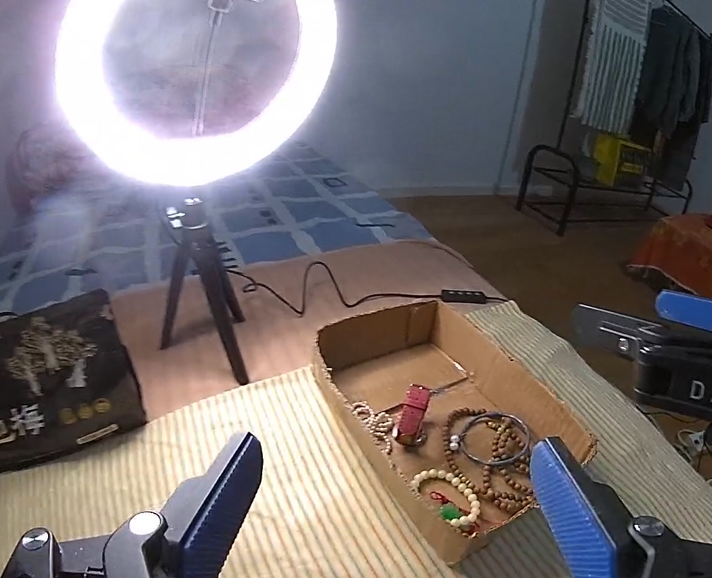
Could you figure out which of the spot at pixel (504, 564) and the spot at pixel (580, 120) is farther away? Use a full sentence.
Given the spot at pixel (504, 564) and the spot at pixel (580, 120), the farther one from the lens is the spot at pixel (580, 120).
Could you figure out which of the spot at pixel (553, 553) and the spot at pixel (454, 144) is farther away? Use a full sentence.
Given the spot at pixel (553, 553) and the spot at pixel (454, 144), the farther one from the lens is the spot at pixel (454, 144).
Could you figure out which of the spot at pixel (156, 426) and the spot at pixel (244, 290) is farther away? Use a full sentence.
Given the spot at pixel (156, 426) and the spot at pixel (244, 290), the farther one from the lens is the spot at pixel (244, 290).
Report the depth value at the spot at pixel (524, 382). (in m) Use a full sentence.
The image puts the spot at pixel (524, 382) at a depth of 0.384 m.
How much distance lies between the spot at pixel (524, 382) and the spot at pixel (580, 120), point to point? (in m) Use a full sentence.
The distance of the spot at pixel (524, 382) from the spot at pixel (580, 120) is about 1.765 m.
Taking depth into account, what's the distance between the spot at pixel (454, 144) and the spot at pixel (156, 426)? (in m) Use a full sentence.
The vector from the spot at pixel (454, 144) to the spot at pixel (156, 426) has a length of 1.915 m.
